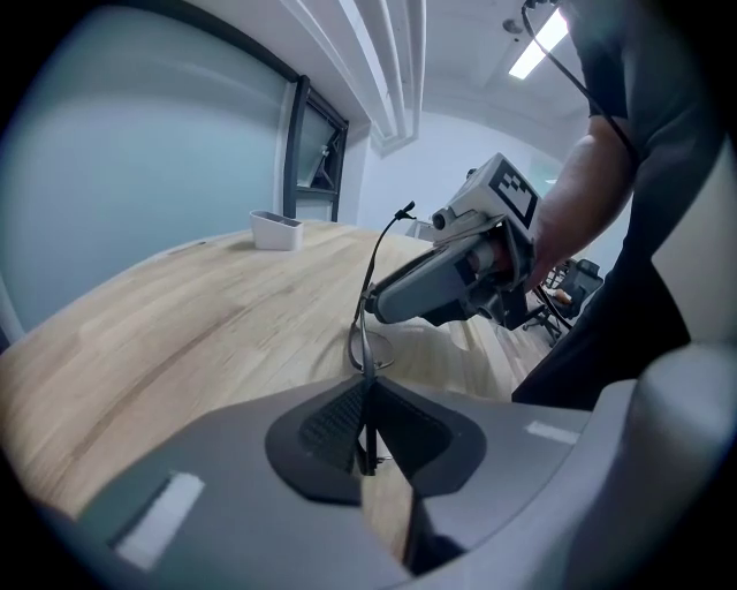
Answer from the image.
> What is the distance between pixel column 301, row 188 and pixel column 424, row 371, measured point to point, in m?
1.841 m.
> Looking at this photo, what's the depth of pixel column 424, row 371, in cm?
16.5 cm.
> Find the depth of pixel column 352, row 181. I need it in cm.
214.4 cm.
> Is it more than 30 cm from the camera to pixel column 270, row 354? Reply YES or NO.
NO.
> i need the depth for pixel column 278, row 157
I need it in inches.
41.4 in.
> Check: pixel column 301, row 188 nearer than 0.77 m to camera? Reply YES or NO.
NO.
